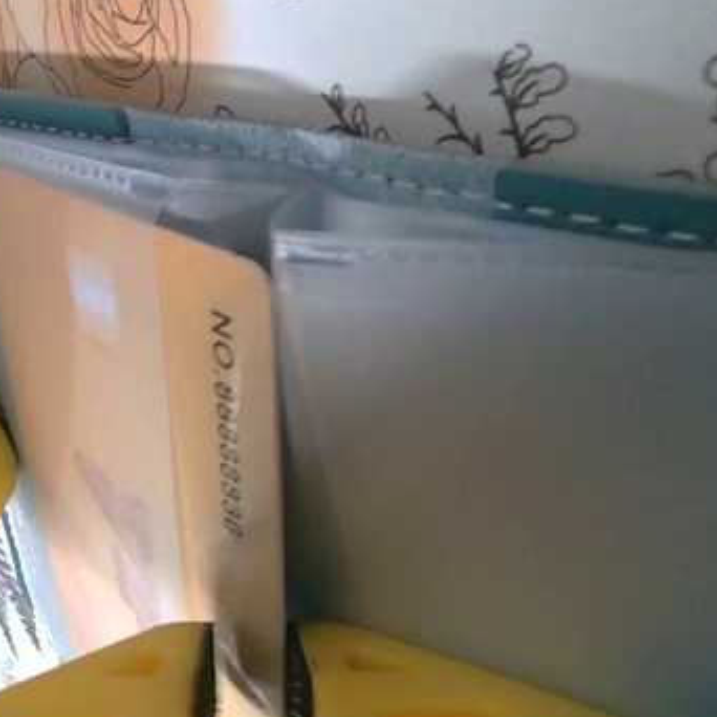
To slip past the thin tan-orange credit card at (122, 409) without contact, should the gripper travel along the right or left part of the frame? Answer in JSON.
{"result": "right"}

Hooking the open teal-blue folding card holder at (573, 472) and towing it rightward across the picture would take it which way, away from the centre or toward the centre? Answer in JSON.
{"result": "away from the centre"}

